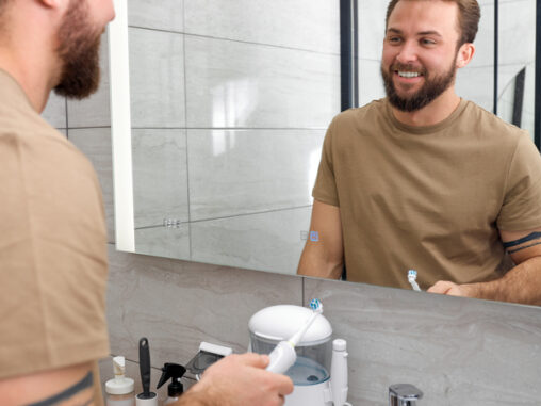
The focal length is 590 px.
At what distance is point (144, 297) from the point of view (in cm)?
144

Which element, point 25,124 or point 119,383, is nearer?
point 25,124

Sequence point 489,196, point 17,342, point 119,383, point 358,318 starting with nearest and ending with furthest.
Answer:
point 17,342
point 489,196
point 358,318
point 119,383

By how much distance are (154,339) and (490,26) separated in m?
1.01

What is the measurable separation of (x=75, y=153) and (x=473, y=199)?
61 centimetres

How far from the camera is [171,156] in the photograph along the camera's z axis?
1.32m

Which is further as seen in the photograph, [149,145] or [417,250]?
[149,145]

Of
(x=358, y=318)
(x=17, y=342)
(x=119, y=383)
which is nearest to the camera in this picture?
(x=17, y=342)

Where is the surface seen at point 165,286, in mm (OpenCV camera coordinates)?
(-248, 197, 1395)

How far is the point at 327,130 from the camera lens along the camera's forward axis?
104cm

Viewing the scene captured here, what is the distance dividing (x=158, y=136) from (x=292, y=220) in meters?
0.42

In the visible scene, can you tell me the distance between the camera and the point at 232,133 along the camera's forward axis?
1.19 m

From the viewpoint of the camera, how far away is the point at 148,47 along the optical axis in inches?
52.4

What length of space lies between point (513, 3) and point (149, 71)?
2.61ft

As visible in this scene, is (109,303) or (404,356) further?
(109,303)

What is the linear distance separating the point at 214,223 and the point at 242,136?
203 mm

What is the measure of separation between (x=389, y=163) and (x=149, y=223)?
0.64 meters

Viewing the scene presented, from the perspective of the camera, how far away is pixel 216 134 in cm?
122

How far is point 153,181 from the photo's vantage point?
1367mm

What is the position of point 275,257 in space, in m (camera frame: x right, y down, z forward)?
(0.01, 0.11, 1.15)

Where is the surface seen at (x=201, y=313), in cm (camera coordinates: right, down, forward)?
(-15, 25, 133)

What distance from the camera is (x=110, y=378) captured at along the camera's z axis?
1582 millimetres

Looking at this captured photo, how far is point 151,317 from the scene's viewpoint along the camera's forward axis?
1429mm
